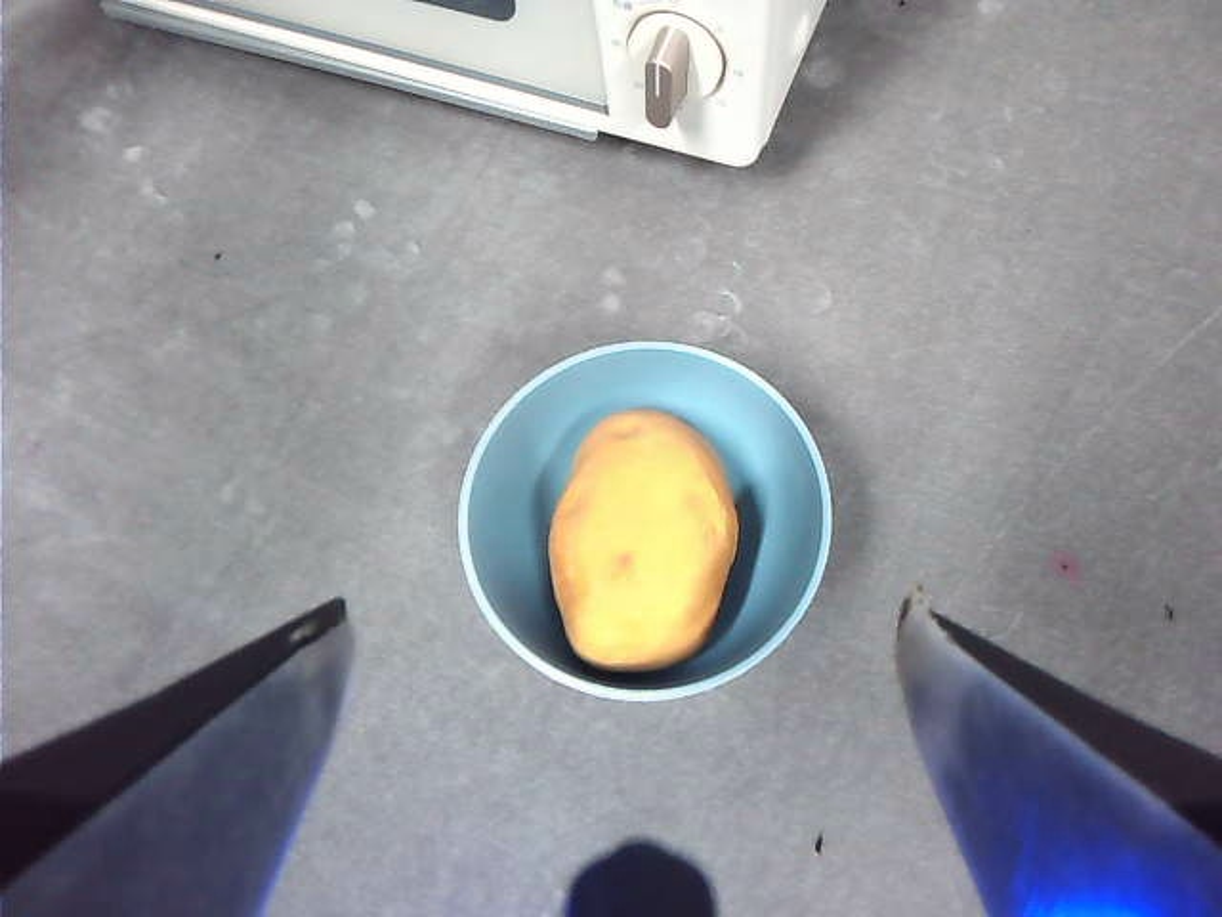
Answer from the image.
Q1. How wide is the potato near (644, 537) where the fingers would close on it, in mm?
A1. Maybe 61mm.

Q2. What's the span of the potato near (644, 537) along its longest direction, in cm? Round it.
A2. Maybe 9cm.

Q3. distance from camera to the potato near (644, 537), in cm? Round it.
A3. I'd say 27cm.

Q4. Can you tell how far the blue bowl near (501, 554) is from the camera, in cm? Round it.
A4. Around 30cm.

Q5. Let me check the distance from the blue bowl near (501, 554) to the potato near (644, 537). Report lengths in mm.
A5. I'd say 54mm.

